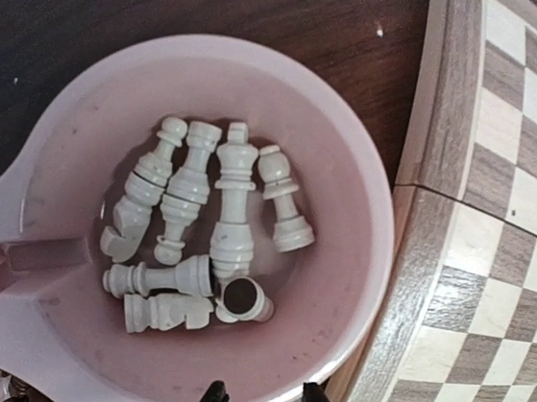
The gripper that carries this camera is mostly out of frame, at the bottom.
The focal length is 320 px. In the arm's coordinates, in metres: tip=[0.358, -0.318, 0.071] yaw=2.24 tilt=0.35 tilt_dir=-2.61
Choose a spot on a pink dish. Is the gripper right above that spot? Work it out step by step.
Pink dish: pixel (30, 311)
Going straight down, the gripper lands at: (263, 364)
Offset right in the picture ≈ -0.089 m
Offset up in the picture ≈ 0.022 m
Picture right, in the arm's axes = (cos(yaw), sin(yaw)) = (cos(2.24), sin(2.24)) = (-0.620, 0.784)
Picture up, in the arm's axes = (-sin(yaw), cos(yaw)) = (-0.784, -0.620)
Move = offset right × picture right + offset up × picture up = -0.089 × (-0.620, 0.784) + 0.022 × (-0.784, -0.620) = (0.038, -0.083) m
Goal = tip + move = (0.358, -0.318) + (0.038, -0.083) = (0.396, -0.401) m
Length of the move = √(0.038² + (-0.083)²) = 0.091 m
Lined up (within 0.02 m)? 0.091 ≥ 0.02, so no
